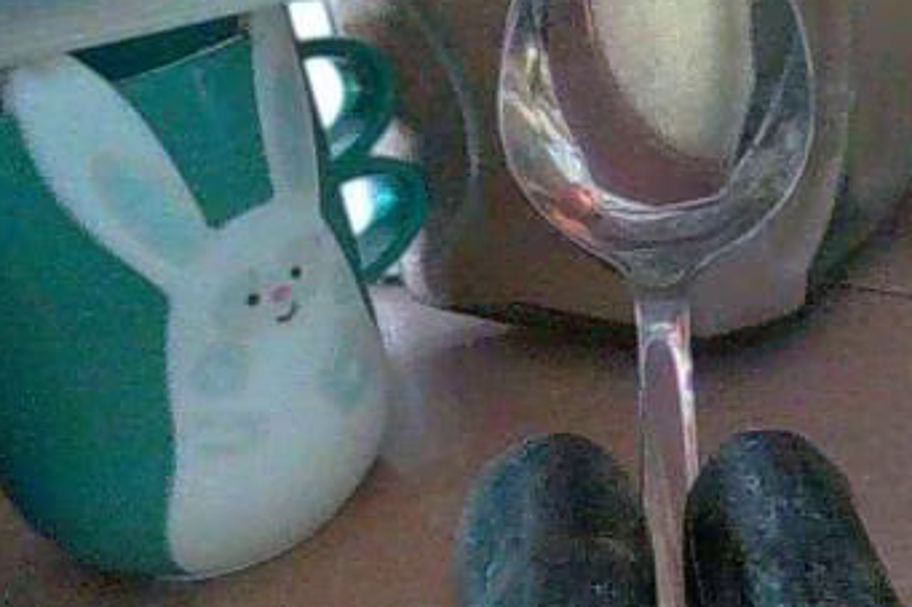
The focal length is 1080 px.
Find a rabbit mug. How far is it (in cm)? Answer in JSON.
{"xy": [105, 239], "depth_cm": 16.0}
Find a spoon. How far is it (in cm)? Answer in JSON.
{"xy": [653, 97], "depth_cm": 13.1}
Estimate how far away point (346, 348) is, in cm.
20.0
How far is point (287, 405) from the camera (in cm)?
19.1
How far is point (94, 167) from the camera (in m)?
0.155
